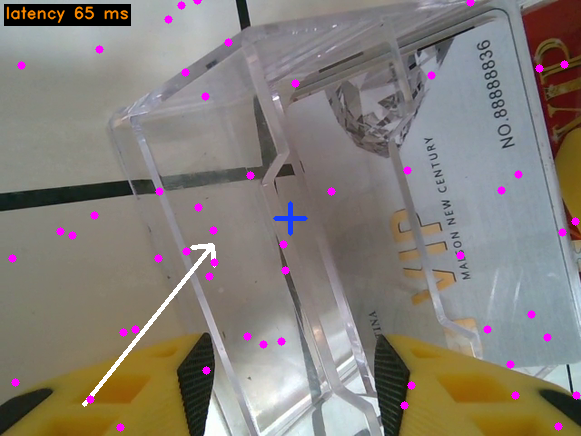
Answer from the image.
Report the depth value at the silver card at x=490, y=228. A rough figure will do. 9 centimeters
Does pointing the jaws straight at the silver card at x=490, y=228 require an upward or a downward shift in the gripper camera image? up
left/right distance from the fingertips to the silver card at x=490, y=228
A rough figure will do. 5 centimeters right
